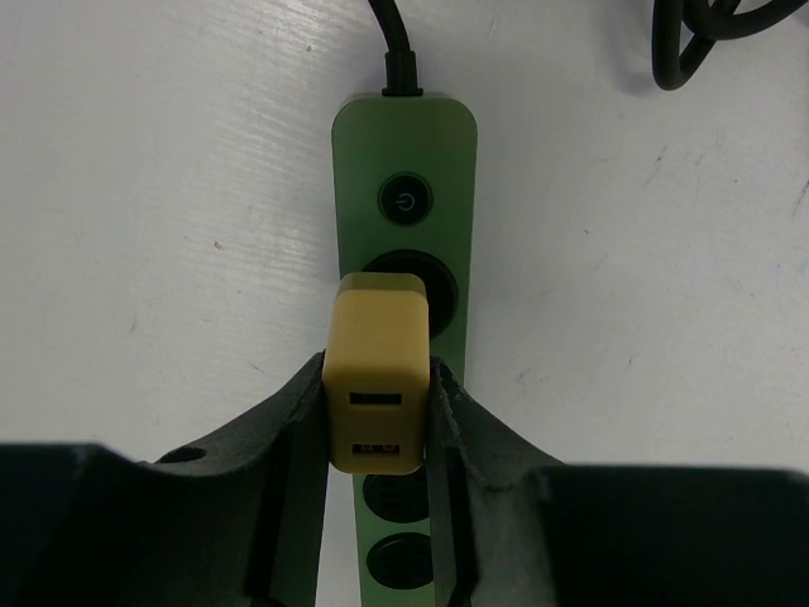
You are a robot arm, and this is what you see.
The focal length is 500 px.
1. I'm curious how wide the yellow plug is. Give it in cm. Answer in JSON.
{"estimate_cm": 2.6}
2. How long is the yellow plug in reality, in cm? Answer in JSON.
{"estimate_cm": 5.7}
3. I'd like the distance from the camera to the green power strip. Give it in cm. Answer in JSON.
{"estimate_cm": 15.5}
4. i need the depth for the yellow plug
Give it in cm. Answer in JSON.
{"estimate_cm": 12.0}
